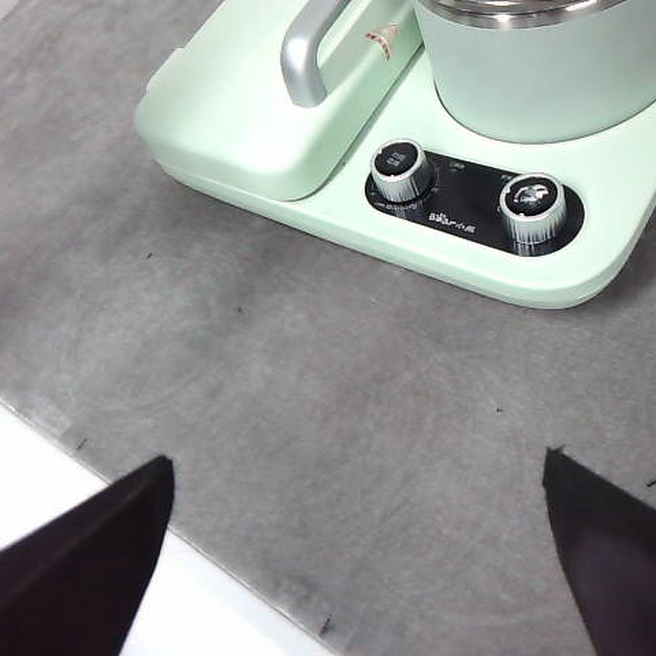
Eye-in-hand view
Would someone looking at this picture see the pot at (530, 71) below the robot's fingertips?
No.
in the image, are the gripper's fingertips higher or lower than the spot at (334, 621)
Higher.
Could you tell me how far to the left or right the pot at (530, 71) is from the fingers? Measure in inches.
Right by 3.5 inches.
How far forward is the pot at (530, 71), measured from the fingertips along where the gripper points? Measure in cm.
Around 24.0 centimetres.
